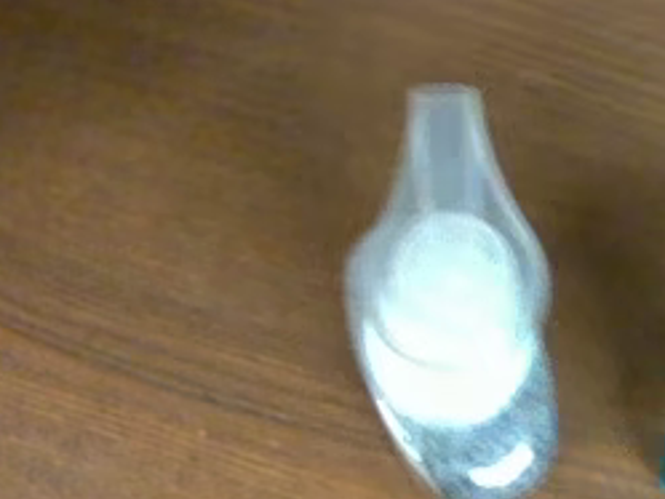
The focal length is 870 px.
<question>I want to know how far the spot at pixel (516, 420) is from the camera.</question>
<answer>Approximately 0.208 meters.</answer>
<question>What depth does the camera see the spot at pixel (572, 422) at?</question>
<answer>Approximately 0.314 meters.</answer>
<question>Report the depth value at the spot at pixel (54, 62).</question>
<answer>Approximately 0.394 meters.</answer>
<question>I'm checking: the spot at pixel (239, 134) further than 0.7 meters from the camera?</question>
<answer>No.</answer>
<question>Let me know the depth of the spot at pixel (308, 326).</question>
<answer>Approximately 0.340 meters.</answer>
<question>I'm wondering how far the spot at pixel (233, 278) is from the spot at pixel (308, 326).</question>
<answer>Approximately 0.036 meters.</answer>
